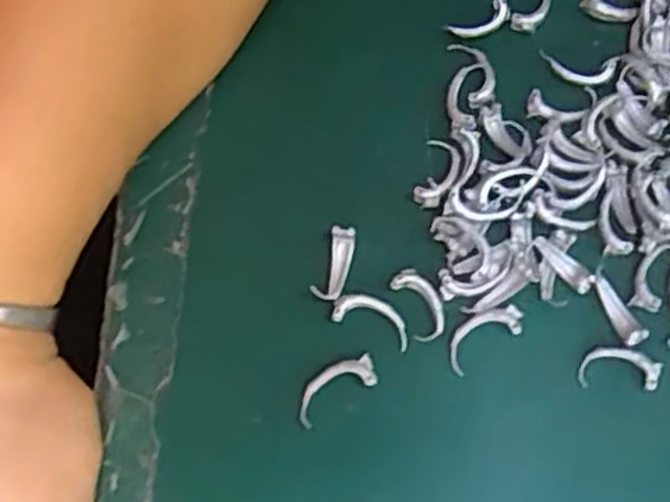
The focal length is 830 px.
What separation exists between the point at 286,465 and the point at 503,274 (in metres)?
0.075

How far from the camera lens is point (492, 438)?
0.220 metres

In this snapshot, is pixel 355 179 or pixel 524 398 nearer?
pixel 524 398

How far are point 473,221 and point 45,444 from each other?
0.391 feet

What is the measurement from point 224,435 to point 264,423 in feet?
0.035

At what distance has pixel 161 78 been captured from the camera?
229 mm

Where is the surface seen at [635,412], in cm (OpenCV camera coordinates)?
(8.0, 4.2, 21.4)

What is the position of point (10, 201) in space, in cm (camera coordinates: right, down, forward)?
(-7.6, -1.3, 20.9)

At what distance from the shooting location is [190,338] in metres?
0.235

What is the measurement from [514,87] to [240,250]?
0.093 m

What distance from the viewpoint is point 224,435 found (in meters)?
0.228

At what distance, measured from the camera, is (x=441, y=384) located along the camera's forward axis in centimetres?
22.4

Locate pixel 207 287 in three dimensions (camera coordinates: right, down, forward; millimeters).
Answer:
(-34, 9, 239)

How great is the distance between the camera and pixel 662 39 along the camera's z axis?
0.230 metres

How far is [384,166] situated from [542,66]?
57mm

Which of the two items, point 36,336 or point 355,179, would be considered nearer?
point 36,336

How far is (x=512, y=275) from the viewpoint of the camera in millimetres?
223

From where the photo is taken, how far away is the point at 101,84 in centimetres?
21.9

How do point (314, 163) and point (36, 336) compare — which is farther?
point (314, 163)

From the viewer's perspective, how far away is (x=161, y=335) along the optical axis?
23.7 cm

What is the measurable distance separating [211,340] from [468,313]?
0.070 metres
